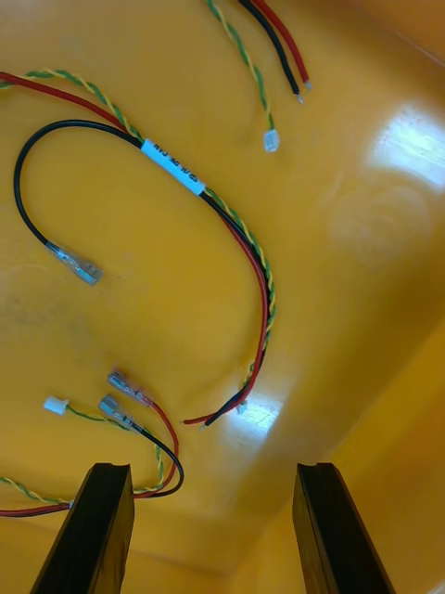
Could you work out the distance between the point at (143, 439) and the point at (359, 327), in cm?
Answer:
Looks like 11 centimetres.
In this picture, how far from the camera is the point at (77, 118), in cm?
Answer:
Somewhere near 11 centimetres.
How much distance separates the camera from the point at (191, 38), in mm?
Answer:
Depth: 105 millimetres.
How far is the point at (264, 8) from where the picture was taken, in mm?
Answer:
101 millimetres.
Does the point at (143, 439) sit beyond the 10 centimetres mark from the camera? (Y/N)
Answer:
Y.
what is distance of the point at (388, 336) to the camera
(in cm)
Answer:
The camera is 15 centimetres from the point at (388, 336).
